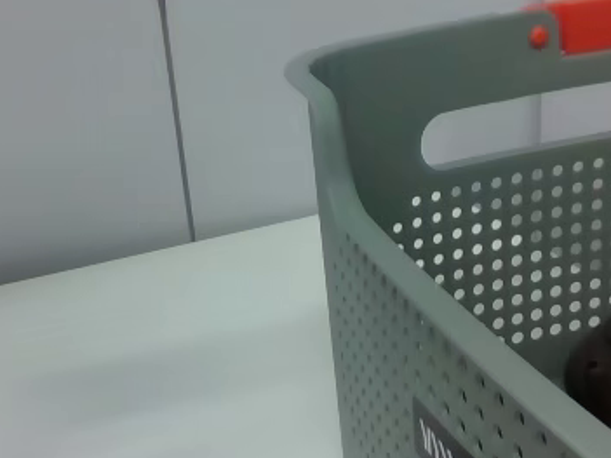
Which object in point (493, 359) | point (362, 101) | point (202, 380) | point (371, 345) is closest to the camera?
point (493, 359)

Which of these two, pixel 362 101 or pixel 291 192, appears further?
pixel 291 192

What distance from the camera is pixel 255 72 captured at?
72.8 cm

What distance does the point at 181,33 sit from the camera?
0.701 m

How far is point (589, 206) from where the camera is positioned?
1.669 ft

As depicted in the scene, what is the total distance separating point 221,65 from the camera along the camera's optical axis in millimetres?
718

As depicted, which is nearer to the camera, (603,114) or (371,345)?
(371,345)

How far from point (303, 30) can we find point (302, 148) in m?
0.085

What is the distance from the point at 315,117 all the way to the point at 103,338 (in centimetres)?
30.2

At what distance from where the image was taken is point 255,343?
0.606 metres

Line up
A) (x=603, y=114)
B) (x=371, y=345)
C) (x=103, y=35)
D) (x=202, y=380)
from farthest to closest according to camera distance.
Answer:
1. (x=603, y=114)
2. (x=103, y=35)
3. (x=202, y=380)
4. (x=371, y=345)

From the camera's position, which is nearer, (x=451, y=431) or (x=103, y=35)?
(x=451, y=431)

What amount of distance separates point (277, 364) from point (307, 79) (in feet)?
0.754

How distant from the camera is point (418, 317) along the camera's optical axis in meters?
0.326

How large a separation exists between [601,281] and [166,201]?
1.078ft

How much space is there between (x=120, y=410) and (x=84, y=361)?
6.3cm

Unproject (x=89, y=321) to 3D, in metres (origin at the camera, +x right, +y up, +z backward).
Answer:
(-0.134, -0.057, -0.648)

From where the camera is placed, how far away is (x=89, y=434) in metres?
0.529

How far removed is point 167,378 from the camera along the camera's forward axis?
0.576 metres

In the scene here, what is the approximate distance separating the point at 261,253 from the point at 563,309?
0.257 m

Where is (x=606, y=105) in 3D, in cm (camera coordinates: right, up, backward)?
(23.0, 9.4, -83.3)

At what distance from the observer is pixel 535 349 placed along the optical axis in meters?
0.527

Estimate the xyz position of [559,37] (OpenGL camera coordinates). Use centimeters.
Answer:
(11.1, 8.4, -47.8)
